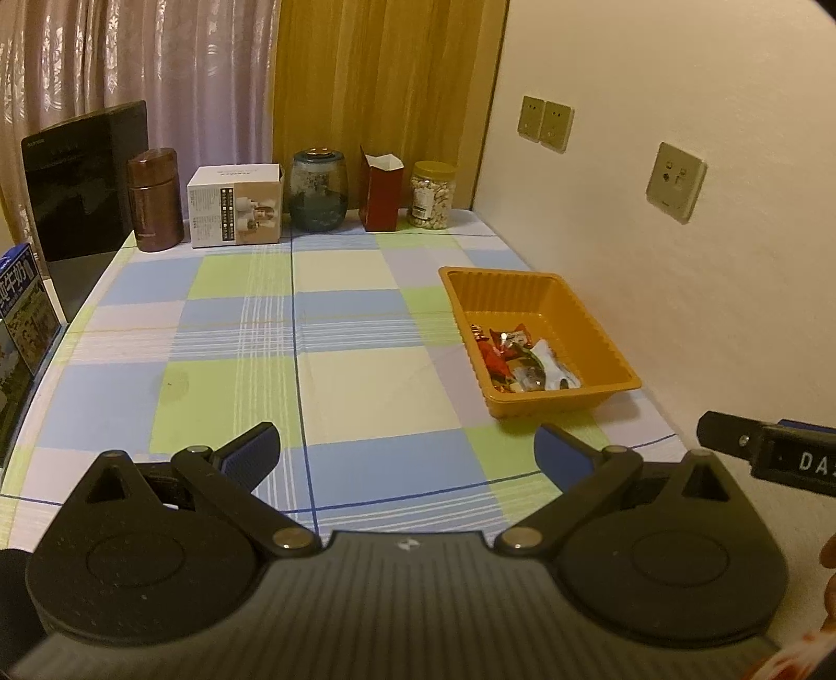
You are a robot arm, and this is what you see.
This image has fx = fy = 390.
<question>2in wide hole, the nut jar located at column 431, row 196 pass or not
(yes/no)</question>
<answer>No.</answer>
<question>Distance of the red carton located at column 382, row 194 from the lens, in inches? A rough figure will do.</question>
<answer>Roughly 30in.</answer>
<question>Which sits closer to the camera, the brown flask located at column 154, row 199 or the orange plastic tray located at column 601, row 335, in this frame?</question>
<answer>The orange plastic tray.</answer>
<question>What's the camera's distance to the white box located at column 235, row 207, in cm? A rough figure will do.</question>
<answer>Roughly 66cm.</answer>
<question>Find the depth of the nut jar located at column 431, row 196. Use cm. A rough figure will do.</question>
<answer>Roughly 80cm.</answer>
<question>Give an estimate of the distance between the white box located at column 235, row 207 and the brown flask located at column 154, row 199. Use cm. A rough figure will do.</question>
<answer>Roughly 17cm.</answer>
